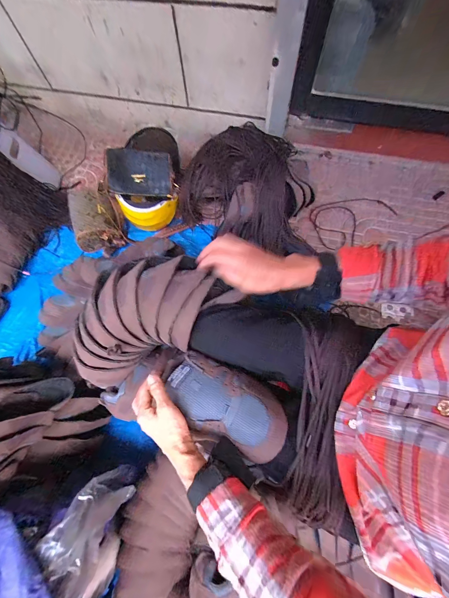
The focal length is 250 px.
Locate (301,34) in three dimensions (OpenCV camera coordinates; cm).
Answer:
(22.1, -75.7, 70.5)

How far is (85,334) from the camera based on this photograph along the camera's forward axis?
477mm

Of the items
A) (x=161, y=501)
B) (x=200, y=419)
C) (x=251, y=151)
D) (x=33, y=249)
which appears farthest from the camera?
(x=33, y=249)

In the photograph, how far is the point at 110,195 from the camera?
0.82 m

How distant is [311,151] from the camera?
41.72 inches

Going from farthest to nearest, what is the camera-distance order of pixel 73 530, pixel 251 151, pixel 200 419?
pixel 251 151, pixel 73 530, pixel 200 419

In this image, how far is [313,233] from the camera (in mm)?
949

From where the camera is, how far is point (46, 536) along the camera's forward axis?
0.42 metres

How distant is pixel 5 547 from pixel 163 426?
13.39 inches

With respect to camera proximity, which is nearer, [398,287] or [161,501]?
[398,287]

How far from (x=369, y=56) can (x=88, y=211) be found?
1097 millimetres

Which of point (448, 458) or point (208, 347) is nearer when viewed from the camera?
point (448, 458)

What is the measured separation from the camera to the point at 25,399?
51.9 centimetres

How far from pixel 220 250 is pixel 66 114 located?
4.337 ft

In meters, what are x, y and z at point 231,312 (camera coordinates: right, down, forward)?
(0.014, 0.026, 0.467)

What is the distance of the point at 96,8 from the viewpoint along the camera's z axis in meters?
0.81

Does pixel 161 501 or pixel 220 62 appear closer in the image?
pixel 161 501

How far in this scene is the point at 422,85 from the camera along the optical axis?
90.1cm

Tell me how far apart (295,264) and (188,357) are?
0.23 m

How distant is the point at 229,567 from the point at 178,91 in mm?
1360

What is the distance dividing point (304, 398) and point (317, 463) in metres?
0.09

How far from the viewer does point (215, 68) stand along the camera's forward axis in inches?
36.21

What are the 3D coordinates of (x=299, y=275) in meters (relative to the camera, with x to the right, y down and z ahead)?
(0.106, -0.034, 0.346)
